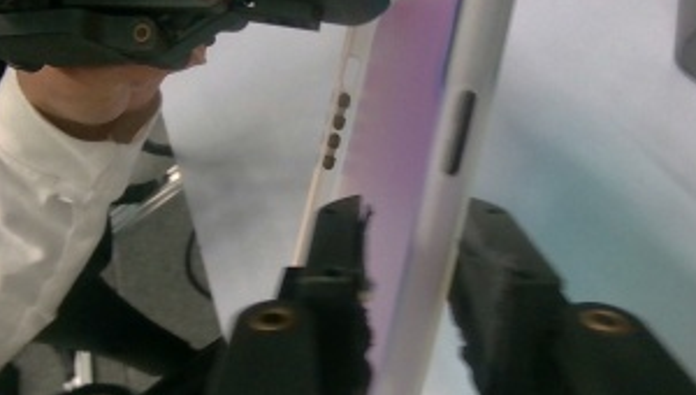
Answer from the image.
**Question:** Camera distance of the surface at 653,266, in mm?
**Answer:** 222

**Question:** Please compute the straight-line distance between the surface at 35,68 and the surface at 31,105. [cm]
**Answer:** 6

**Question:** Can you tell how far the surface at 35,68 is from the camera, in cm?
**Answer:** 17

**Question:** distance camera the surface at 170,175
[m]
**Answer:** 1.50

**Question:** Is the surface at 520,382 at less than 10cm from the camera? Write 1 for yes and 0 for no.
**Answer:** 1

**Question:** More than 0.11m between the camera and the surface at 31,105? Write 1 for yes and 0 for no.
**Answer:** 1

